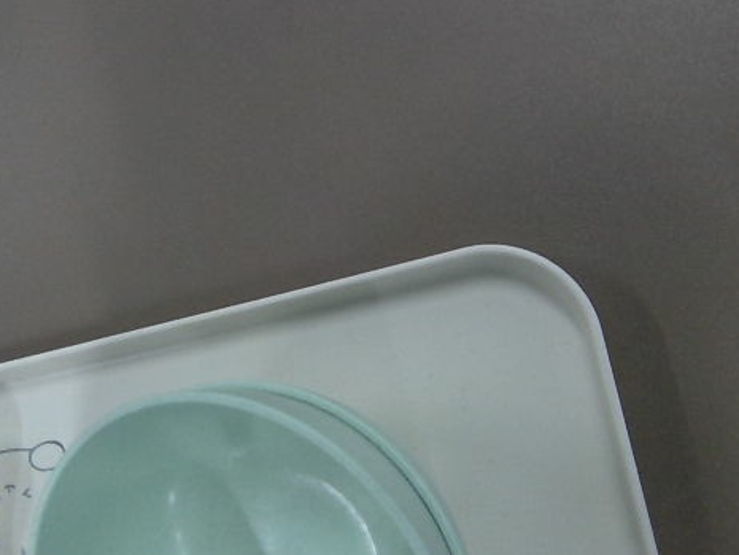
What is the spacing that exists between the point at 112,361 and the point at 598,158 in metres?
0.199

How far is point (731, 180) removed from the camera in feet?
0.762

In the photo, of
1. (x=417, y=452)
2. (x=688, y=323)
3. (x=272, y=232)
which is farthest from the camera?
(x=272, y=232)

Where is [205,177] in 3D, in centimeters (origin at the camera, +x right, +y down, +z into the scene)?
(-6.5, -4.0, 28.7)

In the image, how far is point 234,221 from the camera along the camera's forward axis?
11.10 inches

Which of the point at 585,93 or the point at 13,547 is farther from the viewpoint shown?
the point at 13,547

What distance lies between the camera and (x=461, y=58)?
0.258 meters

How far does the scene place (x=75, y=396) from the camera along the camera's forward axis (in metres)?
0.298

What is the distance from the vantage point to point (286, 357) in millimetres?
271

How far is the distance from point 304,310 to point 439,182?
0.067 metres

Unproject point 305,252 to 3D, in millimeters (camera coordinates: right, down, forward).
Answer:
(-24, -9, 273)

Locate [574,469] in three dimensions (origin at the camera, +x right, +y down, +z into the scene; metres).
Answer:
(0.065, 0.061, 0.240)

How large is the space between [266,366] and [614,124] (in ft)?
0.482

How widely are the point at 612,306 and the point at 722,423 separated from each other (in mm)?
47

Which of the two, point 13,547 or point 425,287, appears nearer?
point 425,287

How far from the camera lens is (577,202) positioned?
0.804ft

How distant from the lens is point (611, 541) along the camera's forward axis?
0.773 feet

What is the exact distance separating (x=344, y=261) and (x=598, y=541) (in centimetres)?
12.4

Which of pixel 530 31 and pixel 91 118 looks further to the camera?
pixel 91 118

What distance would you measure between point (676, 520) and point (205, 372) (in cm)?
16.8

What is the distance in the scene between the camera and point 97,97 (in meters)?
0.304

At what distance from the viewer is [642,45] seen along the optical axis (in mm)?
241

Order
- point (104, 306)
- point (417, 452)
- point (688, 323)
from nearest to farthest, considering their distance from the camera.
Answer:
point (688, 323), point (417, 452), point (104, 306)
